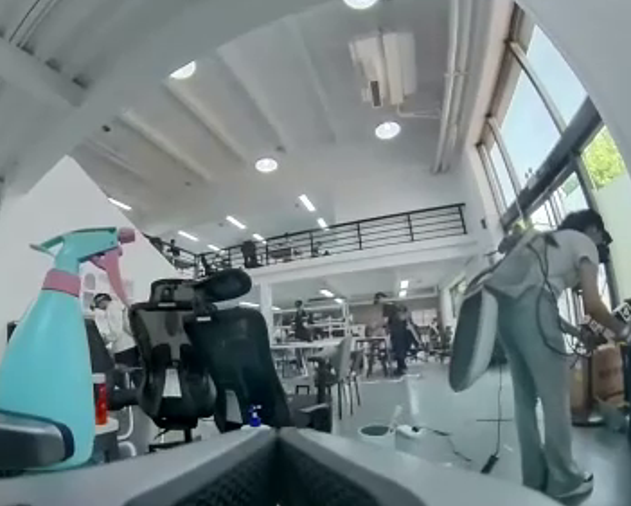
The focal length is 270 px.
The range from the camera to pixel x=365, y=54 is 4.10 m.
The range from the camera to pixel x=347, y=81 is 5.11 m.
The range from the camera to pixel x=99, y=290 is 3.21 m.
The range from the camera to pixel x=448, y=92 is 4.36 m.
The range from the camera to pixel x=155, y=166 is 6.43 m.
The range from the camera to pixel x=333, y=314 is 6.87 m.
